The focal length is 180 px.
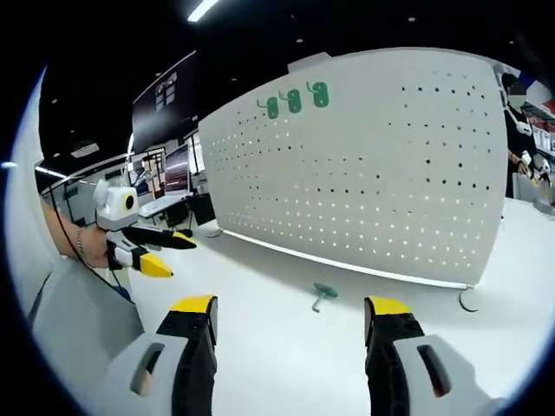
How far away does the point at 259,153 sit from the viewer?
37.0 centimetres

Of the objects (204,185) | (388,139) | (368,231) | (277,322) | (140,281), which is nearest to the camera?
(388,139)

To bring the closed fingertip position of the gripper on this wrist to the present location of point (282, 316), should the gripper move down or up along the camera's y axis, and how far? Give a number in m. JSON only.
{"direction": "down", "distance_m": 0.101}

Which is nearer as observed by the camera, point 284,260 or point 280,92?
point 280,92

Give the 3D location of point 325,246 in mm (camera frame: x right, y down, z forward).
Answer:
(74, 65, 350)

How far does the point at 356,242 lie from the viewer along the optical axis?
305mm

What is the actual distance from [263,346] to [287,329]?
0.043 meters

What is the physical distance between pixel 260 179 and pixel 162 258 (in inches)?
15.28

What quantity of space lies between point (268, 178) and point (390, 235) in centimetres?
26.1

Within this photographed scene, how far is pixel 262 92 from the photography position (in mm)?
308

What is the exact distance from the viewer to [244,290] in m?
0.311

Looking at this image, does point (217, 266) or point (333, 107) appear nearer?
point (333, 107)

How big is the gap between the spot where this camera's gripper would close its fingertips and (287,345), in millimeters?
136

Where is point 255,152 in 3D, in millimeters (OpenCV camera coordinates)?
(-70, -132, 375)

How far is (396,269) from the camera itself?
0.888 ft

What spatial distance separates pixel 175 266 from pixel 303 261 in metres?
0.333

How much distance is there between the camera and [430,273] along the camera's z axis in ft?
0.753

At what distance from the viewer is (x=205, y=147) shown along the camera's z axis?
0.491 metres

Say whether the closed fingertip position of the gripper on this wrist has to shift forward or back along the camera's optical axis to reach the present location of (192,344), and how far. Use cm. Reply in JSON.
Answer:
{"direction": "back", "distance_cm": 7.7}

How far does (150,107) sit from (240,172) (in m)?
0.774

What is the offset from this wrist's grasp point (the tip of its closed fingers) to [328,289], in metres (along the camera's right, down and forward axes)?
(0.053, 0.068, 0.144)

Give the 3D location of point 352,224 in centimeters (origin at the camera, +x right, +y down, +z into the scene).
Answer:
(11.0, 2.0, 29.9)

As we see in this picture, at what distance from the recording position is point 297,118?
0.288 meters

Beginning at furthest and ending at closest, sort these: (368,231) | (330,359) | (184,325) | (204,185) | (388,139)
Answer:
(204,185), (368,231), (388,139), (330,359), (184,325)

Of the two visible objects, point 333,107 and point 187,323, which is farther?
point 333,107

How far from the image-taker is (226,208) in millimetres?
523

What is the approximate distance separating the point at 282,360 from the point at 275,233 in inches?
11.40
